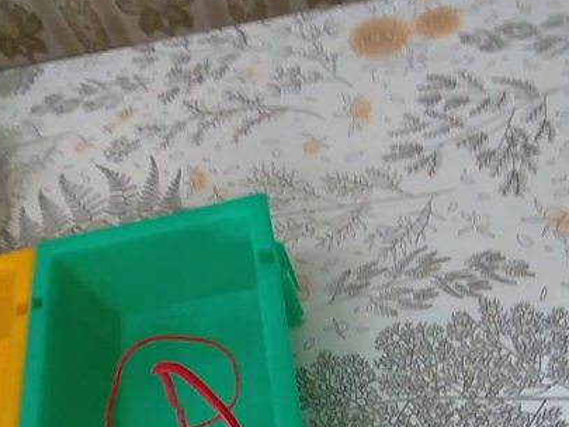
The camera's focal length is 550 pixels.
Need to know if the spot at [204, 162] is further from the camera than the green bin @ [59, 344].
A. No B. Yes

B

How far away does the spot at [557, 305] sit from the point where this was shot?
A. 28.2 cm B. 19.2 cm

A

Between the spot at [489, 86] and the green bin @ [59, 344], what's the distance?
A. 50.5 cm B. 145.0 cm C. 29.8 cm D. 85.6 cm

C

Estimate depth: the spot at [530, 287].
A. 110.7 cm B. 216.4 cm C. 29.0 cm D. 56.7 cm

C

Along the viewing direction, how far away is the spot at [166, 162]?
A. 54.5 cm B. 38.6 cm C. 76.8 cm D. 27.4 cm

B

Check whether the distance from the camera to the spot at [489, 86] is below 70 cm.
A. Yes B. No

A

